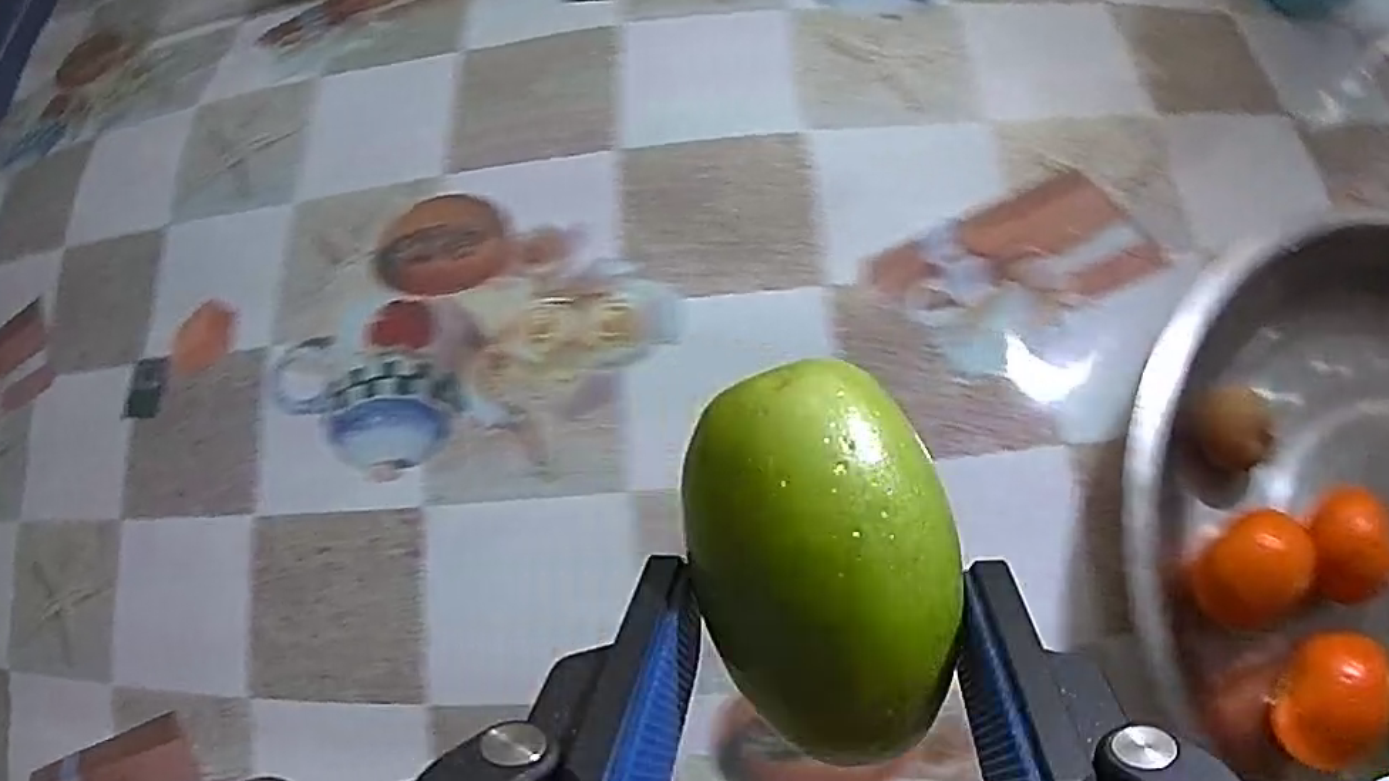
Judging by the image, how wide do you think the green fruit near (813,494) is? Use a full sentence.
The real-world width of the green fruit near (813,494) is close to 1.3 in.
I'd like the distance from the camera to the green fruit near (813,494). Use a full sentence.
The distance between the lens and the green fruit near (813,494) is 4.1 in.
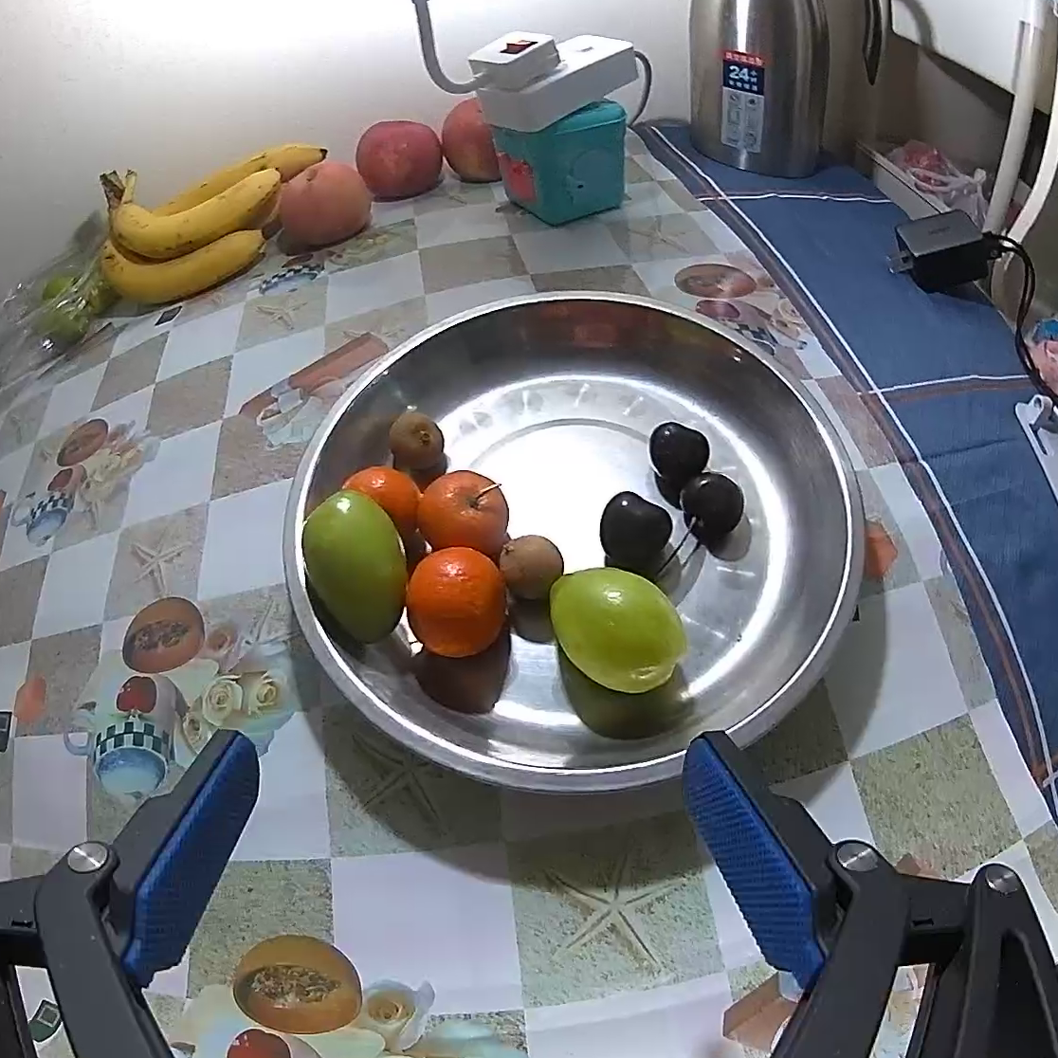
I'd like the distance from the camera to the green fruit near (619,630). Use a full sentence.
The distance between the lens and the green fruit near (619,630) is 7.1 in.
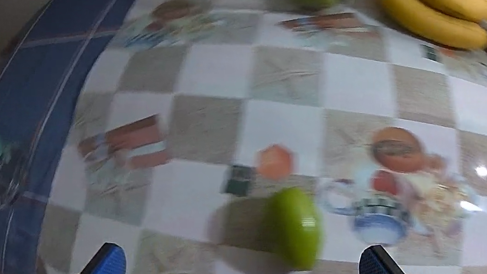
I'd like the distance from the camera to the green fruit near (292,217). Use a full sentence.
The distance between the lens and the green fruit near (292,217) is 6.6 in.
